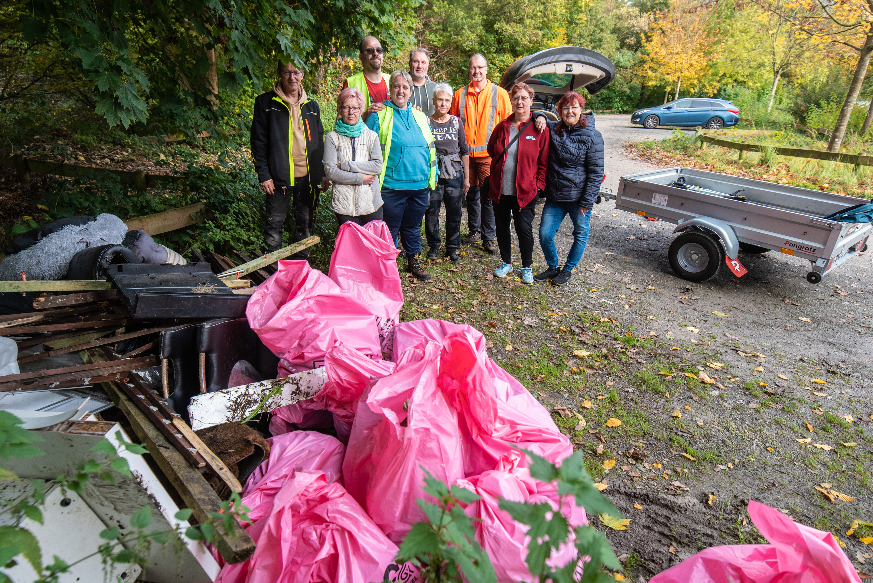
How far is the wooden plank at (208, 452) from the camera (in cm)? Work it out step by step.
Opposite edges: (174, 415), (240, 492)
Physical size ≈ 42.2 cm
Size in the image = √((240 - 174)² + (492 - 415)²) = 101 px
Focal length ≈ 450 px
Depth = focal length · physical size / size in the image = 450 · 42.2 / 101 = 188.0 cm
